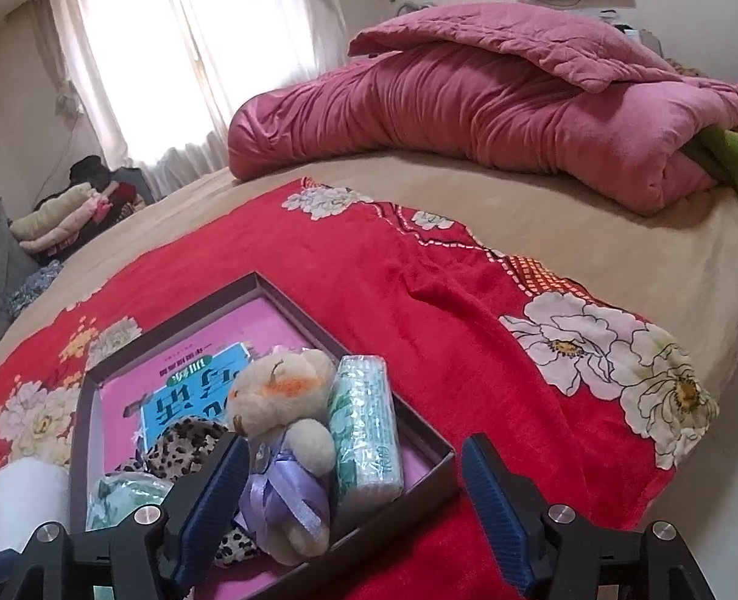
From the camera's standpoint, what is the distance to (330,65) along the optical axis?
2.749 meters

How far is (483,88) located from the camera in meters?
0.507

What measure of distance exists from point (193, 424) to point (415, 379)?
13.7 centimetres

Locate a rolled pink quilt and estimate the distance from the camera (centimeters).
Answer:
[487, 105], 50.1 centimeters

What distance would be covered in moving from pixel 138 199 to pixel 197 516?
267.5 cm

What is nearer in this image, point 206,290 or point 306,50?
point 206,290

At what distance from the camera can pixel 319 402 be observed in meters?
0.167

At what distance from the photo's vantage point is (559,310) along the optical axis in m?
0.260

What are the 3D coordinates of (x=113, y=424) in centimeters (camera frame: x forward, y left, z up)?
(27.4, 23.6, -10.9)

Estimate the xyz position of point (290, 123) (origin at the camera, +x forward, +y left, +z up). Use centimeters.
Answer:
(99.1, 22.0, 51.7)

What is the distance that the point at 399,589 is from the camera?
13.2cm

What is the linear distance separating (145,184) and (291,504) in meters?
2.820

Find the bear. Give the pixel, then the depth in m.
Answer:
(285, 410), 0.154 m

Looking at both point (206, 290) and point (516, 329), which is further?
point (206, 290)

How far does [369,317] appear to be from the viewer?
0.305 m

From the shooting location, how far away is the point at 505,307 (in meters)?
0.283

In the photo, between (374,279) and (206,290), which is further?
(206,290)

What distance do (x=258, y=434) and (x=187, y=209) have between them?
3.566ft

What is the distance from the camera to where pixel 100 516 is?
0.125m
